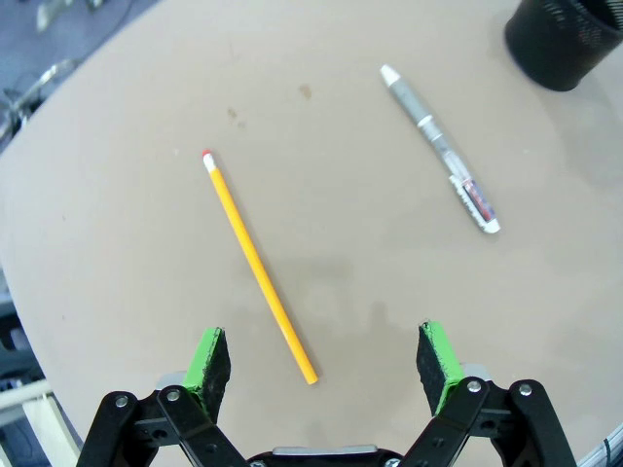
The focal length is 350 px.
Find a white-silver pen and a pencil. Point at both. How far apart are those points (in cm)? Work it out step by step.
White-silver pen: pixel (441, 148), depth ≈ 22.8 cm
Pencil: pixel (257, 262), depth ≈ 24.3 cm
Gap in the image plane ≈ 15.0 cm
Depth gap = 24.3 - 22.8 = 1.5 cm
Distance = √(gap in the image plane² + depth gap²) = √(15.0² + 1.5²) = 15.1 cm
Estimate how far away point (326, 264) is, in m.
0.240
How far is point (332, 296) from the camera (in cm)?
23.9
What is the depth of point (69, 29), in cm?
126.8
